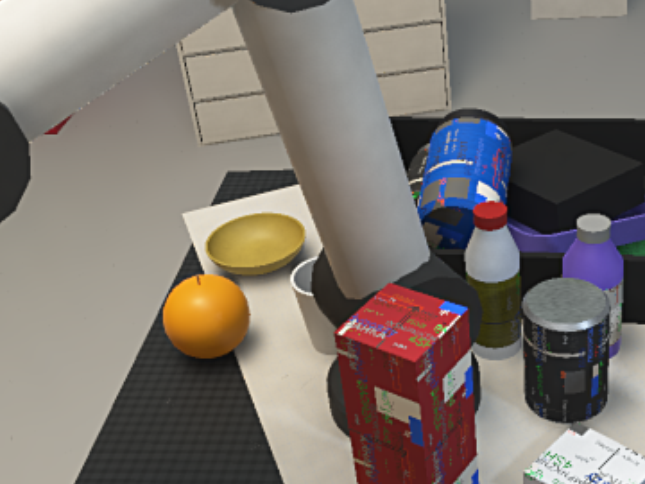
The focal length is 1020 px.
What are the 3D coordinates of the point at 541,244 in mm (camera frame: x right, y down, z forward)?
(216, 3, 997)

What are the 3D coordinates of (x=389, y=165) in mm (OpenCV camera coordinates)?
(50, -57, 765)

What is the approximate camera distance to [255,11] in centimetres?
67.8

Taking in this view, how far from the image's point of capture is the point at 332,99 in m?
0.713

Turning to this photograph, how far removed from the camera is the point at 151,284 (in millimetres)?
2443

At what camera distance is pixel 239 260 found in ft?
3.817

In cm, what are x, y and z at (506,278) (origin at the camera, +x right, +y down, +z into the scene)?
(16.6, 3.3, 91.6)

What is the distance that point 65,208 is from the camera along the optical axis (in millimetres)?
2806

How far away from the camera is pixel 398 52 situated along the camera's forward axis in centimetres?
291.5

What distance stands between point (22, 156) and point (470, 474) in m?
0.401

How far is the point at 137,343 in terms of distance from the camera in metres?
2.254

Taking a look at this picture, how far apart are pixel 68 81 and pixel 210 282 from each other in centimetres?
38.1

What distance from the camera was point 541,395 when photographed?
0.870 metres

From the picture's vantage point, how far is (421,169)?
115.0 centimetres
